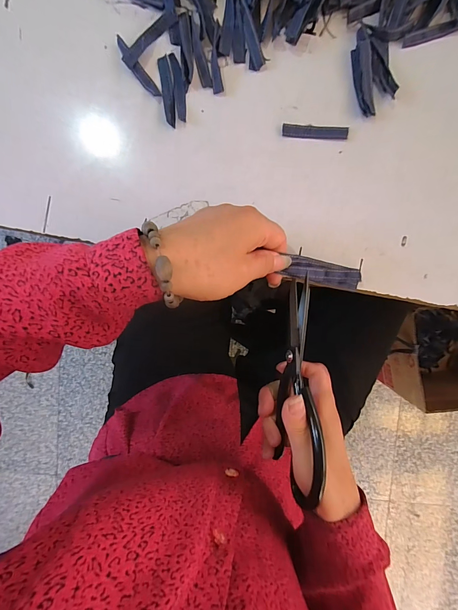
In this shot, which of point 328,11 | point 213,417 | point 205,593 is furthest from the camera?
point 213,417

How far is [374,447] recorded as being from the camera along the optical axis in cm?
109.9

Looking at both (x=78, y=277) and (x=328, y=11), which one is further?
(x=328, y=11)

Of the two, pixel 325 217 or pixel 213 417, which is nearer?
pixel 325 217

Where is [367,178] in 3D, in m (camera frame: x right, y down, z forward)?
(0.125, -0.114, 0.281)

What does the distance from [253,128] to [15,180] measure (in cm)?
22.2

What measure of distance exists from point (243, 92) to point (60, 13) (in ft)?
0.57

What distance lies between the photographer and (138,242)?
0.620ft

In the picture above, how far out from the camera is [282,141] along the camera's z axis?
27.8 centimetres

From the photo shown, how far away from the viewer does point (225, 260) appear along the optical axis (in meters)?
0.20

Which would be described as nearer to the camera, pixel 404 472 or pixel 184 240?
pixel 184 240

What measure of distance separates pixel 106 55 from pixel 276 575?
0.44m

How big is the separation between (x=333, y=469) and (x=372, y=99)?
1.027ft

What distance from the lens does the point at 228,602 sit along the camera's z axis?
193 mm

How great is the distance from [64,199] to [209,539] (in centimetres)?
30.6

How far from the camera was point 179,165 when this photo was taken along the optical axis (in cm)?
28.2

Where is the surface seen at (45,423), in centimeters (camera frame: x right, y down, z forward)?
(-66.0, 42.4, 111.7)

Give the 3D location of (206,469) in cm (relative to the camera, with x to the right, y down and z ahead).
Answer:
(-2.1, 15.2, 28.7)

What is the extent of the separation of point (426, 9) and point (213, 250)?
28.2cm

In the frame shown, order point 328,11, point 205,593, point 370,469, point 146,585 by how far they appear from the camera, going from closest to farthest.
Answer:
point 146,585 → point 205,593 → point 328,11 → point 370,469

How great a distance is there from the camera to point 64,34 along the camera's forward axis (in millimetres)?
275

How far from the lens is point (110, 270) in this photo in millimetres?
185

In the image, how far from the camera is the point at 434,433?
3.572 feet
